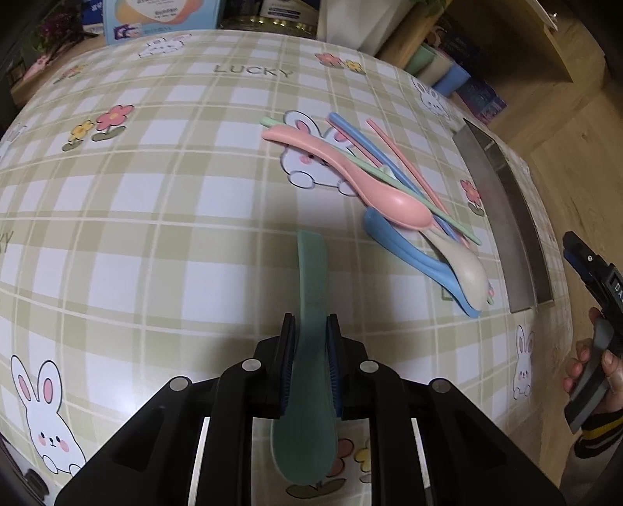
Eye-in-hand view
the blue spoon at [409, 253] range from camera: 16.7 cm
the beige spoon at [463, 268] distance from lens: 15.9 cm
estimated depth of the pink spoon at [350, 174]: 16.3 cm
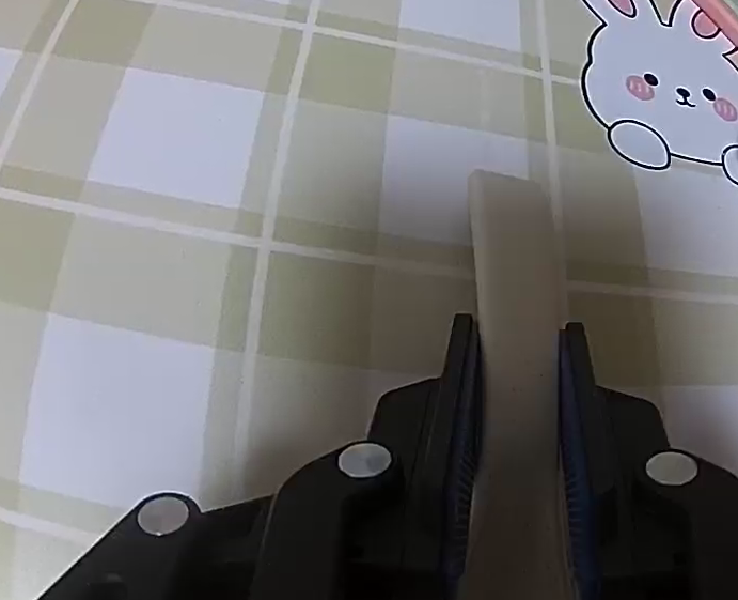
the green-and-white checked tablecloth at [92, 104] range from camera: 13.9 cm
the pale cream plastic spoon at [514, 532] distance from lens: 10.6 cm
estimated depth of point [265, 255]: 13.5 cm
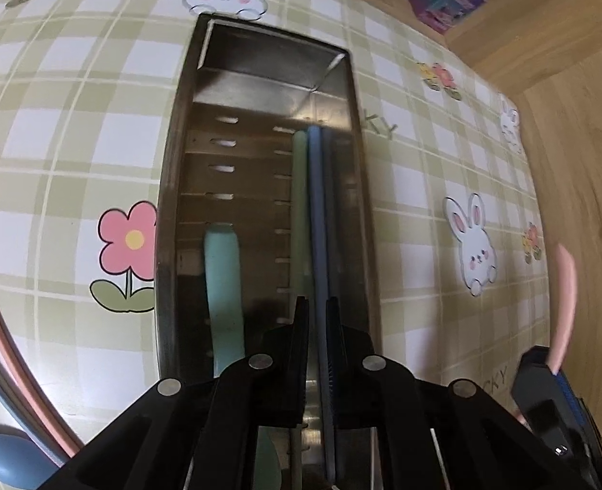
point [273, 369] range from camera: 8.0 cm
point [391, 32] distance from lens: 25.7 cm
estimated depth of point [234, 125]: 16.0 cm
